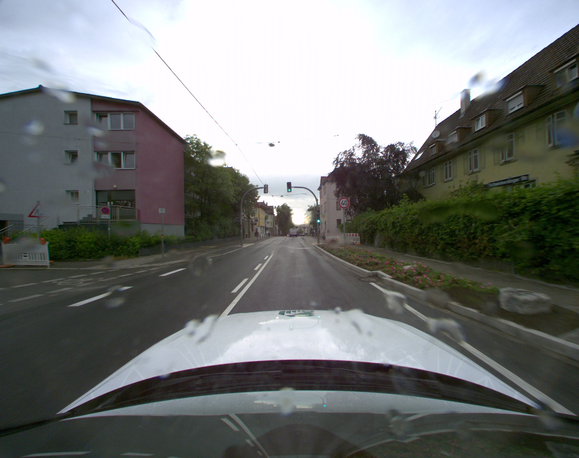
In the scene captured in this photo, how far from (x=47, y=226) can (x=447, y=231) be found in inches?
922

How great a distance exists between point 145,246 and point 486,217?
17.4 meters

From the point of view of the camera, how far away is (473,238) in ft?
24.3

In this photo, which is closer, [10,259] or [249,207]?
[10,259]

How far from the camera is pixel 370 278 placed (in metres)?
6.71

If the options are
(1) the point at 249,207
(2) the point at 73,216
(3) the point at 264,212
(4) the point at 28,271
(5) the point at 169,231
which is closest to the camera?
(4) the point at 28,271

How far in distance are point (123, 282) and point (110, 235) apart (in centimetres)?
770

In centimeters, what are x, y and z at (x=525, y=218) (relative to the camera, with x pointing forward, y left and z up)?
(542, -580, 22)

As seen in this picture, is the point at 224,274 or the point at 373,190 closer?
the point at 224,274

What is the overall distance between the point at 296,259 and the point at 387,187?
42.0ft

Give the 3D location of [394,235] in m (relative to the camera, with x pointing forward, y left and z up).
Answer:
(12.64, -5.87, -0.43)

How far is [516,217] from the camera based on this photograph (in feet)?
18.8

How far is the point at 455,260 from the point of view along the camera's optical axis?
28.5 ft

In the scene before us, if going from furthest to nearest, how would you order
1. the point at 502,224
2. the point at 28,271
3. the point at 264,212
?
the point at 264,212
the point at 28,271
the point at 502,224

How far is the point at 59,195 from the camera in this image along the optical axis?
48.1 feet

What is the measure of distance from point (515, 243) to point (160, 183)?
67.2 feet

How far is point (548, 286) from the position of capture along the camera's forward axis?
15.9 feet

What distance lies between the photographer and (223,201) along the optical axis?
2867 cm

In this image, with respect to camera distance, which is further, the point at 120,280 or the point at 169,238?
the point at 169,238

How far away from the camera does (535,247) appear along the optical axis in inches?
218

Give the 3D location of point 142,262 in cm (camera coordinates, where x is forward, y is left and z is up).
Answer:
(1118, 779, -178)

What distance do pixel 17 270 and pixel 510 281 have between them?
17.6 m

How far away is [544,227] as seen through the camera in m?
5.24
